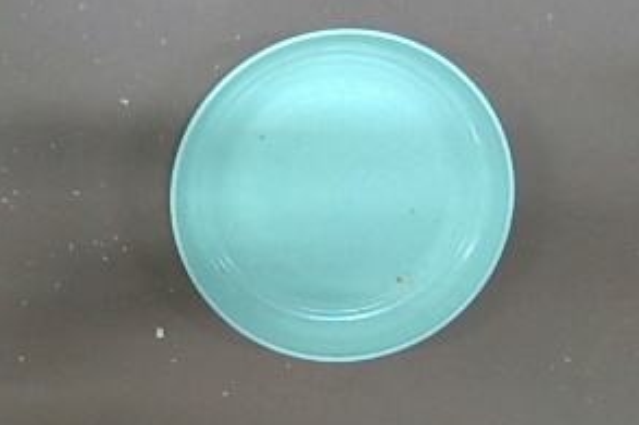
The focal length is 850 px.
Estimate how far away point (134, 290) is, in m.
0.520
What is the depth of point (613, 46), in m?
0.494
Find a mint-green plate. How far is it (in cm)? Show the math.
Location: (341, 195)
Opposite edges: (221, 315), (462, 75)
Apparent span = sqrt((462 - 221)^2 + (315 - 75)^2) = 340 px
Physical span: about 19.8 cm
Depth = focal length * physical span / apparent span = 850 * 19.8 / 340 = 49.5 cm
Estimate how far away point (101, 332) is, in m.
0.526
